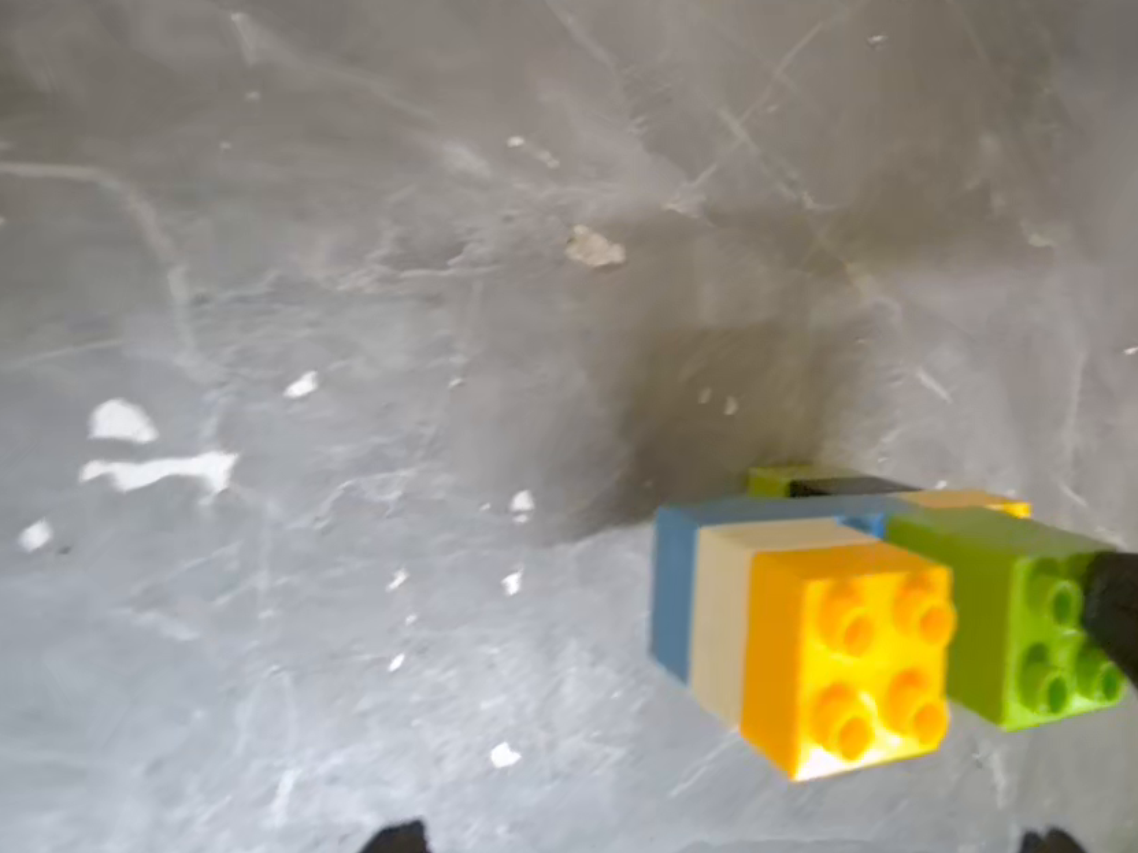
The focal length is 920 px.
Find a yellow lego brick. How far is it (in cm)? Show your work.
Location: (851, 612)
Edges: (745, 654), (943, 665)
Size in pixels = √((943 − 745)² + (665 − 654)²) = 198 px
Real size ≈ 3.7 cm
Depth = focal length × real size / size in pixels = 920 × 3.7 / 198 = 17.2 cm
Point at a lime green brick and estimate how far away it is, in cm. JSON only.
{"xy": [1023, 664], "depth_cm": 18.4}
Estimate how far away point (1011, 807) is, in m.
0.354
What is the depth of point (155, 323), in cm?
16.4
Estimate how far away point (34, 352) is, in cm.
15.3
